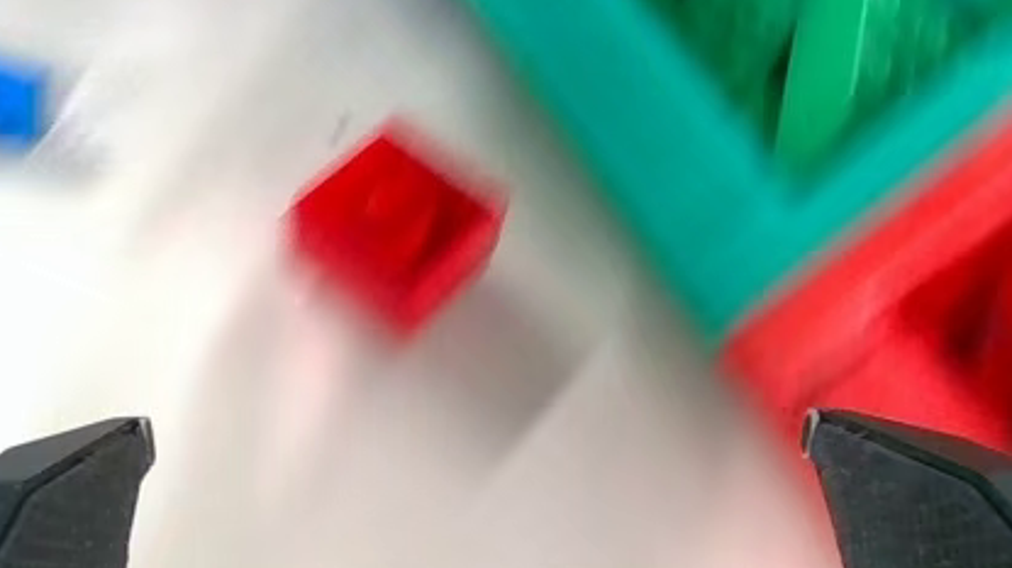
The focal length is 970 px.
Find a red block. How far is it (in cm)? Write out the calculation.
Pixel: (398, 232)
Edge pixels: (332, 169), (469, 279)
Span in the image = √((469 - 332)² + (279 - 169)²) = 176 px
Real span ≈ 3.6 cm
Distance = focal length · real span / span in the image = 970 · 3.6 / 176 = 19.8 cm
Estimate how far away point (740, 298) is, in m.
0.177
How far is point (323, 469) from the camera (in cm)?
18.9
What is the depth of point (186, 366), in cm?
19.8
